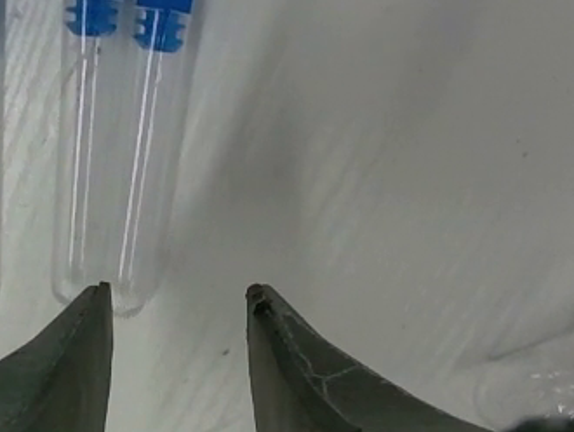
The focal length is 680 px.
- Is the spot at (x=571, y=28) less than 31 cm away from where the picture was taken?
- Yes
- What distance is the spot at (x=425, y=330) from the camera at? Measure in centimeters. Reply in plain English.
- From the viewpoint of this photo, the spot at (x=425, y=330) is 18.5 cm away.
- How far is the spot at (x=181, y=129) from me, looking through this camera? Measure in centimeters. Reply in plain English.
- The spot at (x=181, y=129) is at a depth of 16.4 cm.
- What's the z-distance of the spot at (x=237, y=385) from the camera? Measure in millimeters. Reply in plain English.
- Along the camera's viewing axis, the spot at (x=237, y=385) is 183 mm out.
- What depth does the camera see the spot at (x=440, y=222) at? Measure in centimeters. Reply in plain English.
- The spot at (x=440, y=222) is at a depth of 17.8 cm.
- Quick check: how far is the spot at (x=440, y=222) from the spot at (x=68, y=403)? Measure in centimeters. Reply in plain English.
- Taking depth into account, the spot at (x=440, y=222) and the spot at (x=68, y=403) are 11.4 cm apart.
